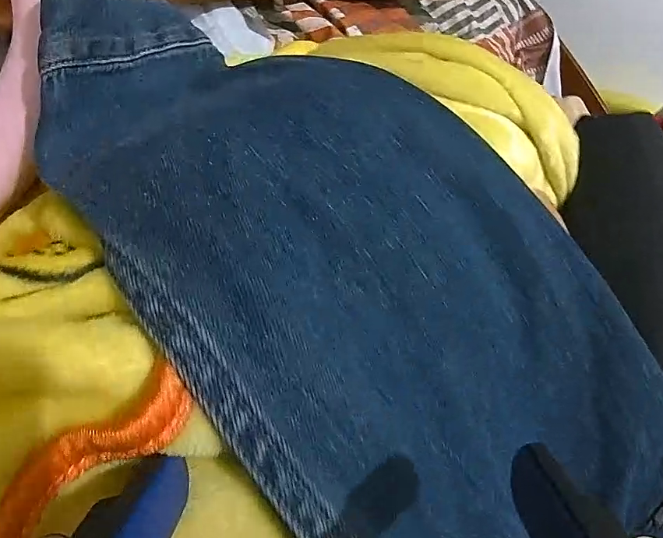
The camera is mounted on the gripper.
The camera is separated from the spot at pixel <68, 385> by 98 millimetres.
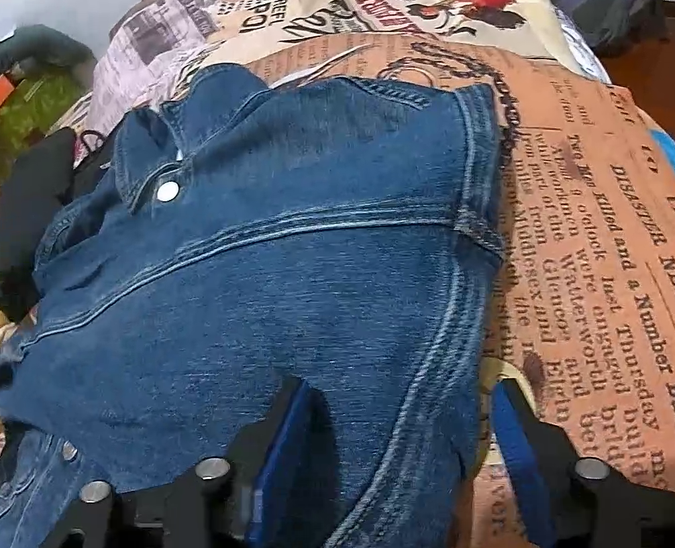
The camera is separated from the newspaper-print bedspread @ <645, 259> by 150 millimetres.
